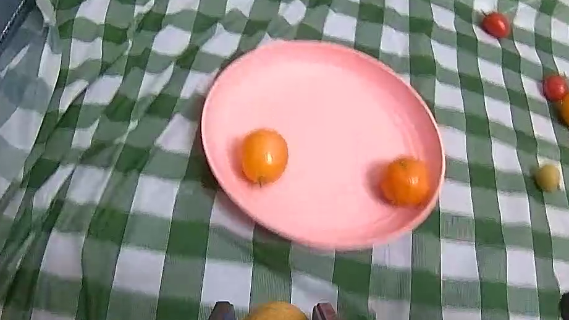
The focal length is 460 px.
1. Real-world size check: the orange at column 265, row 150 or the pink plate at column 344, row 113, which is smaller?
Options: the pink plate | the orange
the orange
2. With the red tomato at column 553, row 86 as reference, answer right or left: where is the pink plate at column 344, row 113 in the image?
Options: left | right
left
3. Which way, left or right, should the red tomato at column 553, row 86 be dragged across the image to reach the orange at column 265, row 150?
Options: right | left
left
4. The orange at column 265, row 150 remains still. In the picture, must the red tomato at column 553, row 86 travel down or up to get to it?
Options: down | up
down
